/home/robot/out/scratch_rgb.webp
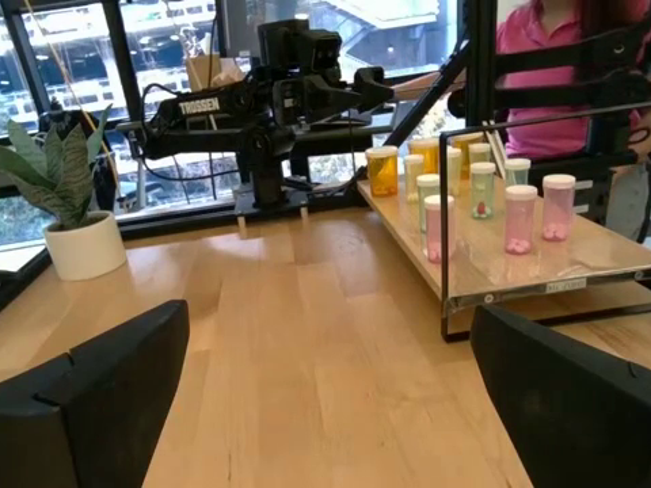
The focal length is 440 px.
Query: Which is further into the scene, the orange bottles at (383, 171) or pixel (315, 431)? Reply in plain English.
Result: The orange bottles at (383, 171) is further.
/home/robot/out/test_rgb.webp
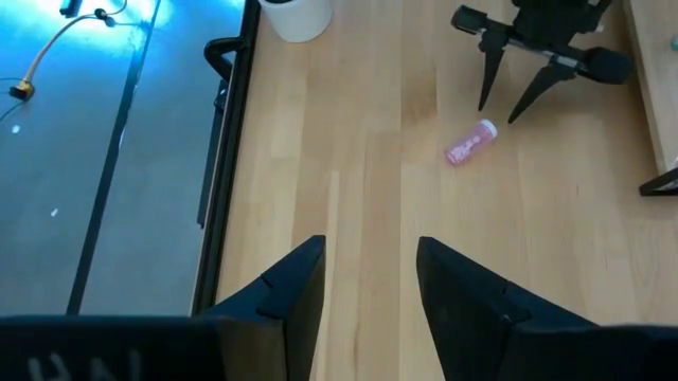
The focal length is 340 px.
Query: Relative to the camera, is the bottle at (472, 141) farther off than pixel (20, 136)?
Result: No.
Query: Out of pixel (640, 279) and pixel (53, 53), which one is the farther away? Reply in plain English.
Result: Pixel (53, 53) is further away.
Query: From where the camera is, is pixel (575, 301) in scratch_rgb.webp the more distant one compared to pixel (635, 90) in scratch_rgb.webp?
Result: No.
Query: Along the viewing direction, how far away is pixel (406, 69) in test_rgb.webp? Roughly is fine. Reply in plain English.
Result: The camera is 49 centimetres from pixel (406, 69) in test_rgb.webp.
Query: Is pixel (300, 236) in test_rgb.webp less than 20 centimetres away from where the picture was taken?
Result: No.
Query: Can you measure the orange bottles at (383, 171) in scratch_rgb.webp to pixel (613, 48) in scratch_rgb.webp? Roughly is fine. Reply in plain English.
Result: About 47 centimetres.
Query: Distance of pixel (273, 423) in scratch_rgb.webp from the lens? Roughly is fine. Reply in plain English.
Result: Roughly 32 centimetres from the viewpoint.
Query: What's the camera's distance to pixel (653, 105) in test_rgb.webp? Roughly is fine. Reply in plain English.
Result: Close to 35 centimetres.
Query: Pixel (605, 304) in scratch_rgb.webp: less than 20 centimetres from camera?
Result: No.
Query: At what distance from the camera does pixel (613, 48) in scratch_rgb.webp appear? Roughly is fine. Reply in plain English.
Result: Depth: 76 centimetres.
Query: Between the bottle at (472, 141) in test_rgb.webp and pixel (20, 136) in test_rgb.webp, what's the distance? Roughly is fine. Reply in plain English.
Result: Estimated: 251 centimetres.
